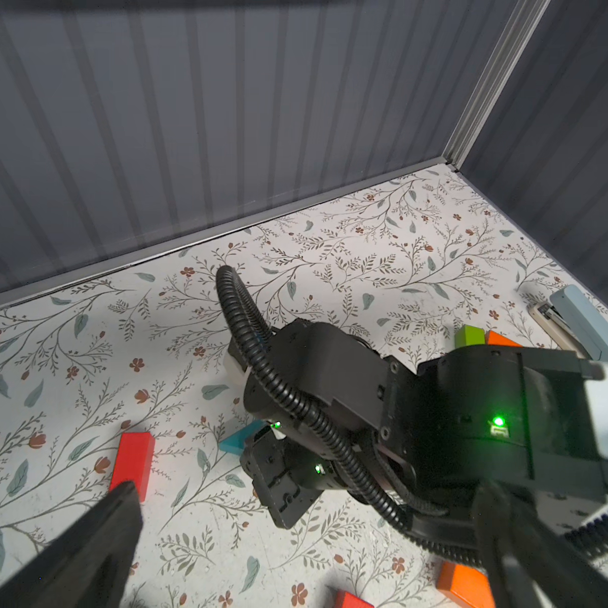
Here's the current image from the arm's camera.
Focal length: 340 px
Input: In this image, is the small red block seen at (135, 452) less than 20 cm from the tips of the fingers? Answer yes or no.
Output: no
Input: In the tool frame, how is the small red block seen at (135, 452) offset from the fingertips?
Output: 17.2 cm left, 19.3 cm down, 18.1 cm forward
